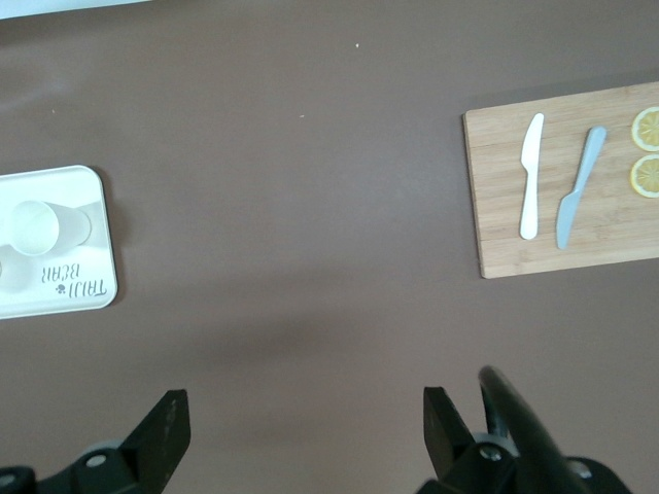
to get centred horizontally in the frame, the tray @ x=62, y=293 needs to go right.
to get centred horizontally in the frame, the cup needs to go right.
